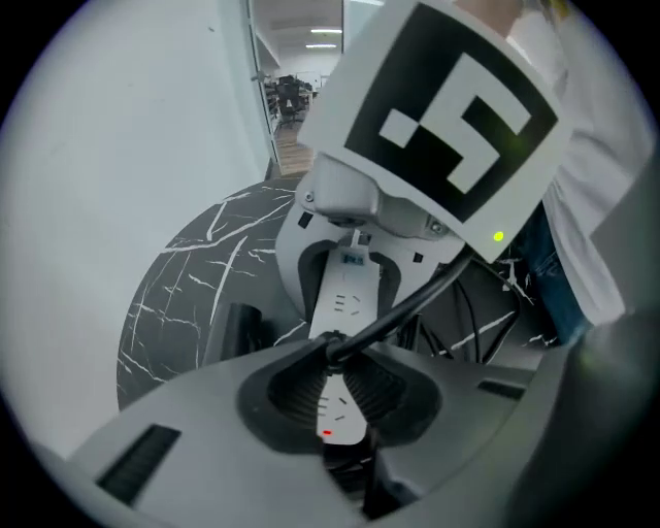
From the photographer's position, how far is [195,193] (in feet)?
1.46

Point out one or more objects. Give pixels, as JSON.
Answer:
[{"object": "thick black rubber cable", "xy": [413, 301]}, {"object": "small black plug", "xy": [332, 339]}]

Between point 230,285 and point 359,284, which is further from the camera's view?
point 230,285

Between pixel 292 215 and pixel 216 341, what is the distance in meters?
0.12

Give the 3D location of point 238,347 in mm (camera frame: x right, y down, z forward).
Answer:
(-71, 63, 101)

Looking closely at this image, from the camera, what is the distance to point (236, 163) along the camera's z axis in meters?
0.80

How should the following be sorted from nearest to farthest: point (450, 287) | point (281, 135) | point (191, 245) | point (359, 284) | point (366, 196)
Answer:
point (366, 196) → point (359, 284) → point (450, 287) → point (191, 245) → point (281, 135)

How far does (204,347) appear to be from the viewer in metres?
0.14

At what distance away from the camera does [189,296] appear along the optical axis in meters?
0.17

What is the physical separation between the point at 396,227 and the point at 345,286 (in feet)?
0.25

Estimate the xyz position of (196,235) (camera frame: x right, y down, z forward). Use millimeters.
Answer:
(-242, -54, 226)

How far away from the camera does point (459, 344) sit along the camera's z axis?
135 mm

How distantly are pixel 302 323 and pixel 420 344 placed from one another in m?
0.12

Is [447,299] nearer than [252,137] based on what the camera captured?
Yes

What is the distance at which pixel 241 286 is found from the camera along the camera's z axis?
17.7 centimetres

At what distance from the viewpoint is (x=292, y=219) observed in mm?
108

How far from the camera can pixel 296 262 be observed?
12.0 centimetres

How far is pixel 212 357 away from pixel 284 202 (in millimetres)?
244
